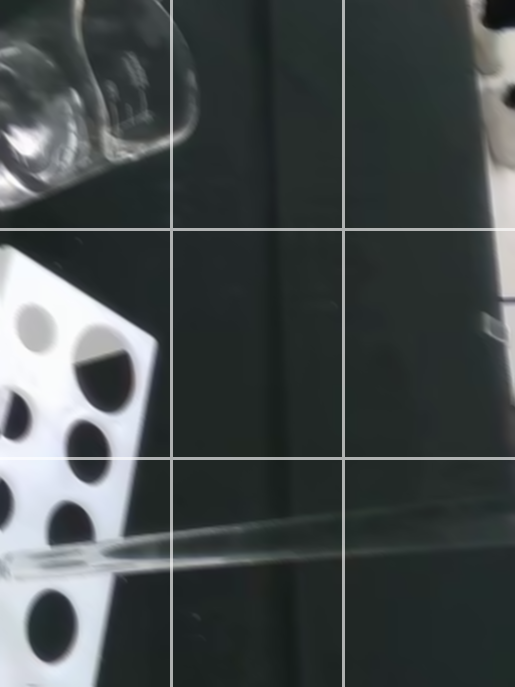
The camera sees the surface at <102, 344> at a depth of 0.371 m.
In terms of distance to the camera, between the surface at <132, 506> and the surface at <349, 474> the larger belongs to the surface at <349, 474>.
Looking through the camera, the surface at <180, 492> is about 0.510 m away.
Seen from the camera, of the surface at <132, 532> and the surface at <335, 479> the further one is the surface at <335, 479>.
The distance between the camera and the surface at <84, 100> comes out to 0.381 m.
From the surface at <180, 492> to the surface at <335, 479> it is 0.143 m.
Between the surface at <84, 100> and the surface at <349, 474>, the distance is 0.331 m.
